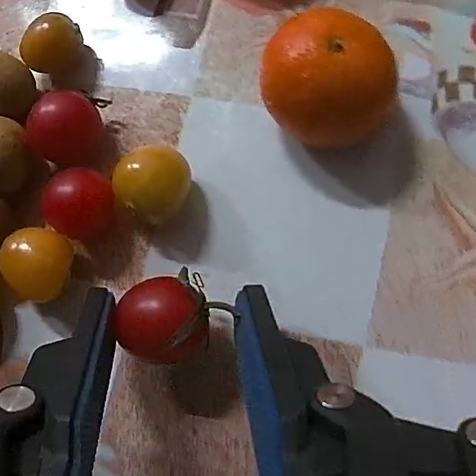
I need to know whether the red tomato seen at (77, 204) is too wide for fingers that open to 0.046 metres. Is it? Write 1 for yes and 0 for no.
0

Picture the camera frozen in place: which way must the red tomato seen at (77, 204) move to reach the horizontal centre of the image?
right

